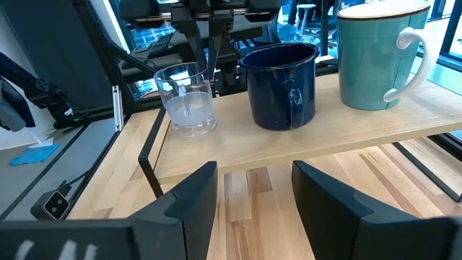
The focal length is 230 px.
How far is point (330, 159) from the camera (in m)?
0.459
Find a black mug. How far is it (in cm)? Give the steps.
Location: (281, 86)
Edge pixels: (247, 86), (315, 86)
Size in the image = 315 − 247 = 68 px
Real size ≈ 8.4 cm
Depth = focal length × real size / size in the image = 230 × 8.4 / 68 = 28.4 cm
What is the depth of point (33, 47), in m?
2.417
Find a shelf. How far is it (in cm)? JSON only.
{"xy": [303, 141], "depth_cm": 28.6}
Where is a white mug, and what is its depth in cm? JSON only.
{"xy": [379, 55], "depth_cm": 26.6}
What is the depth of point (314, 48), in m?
0.293
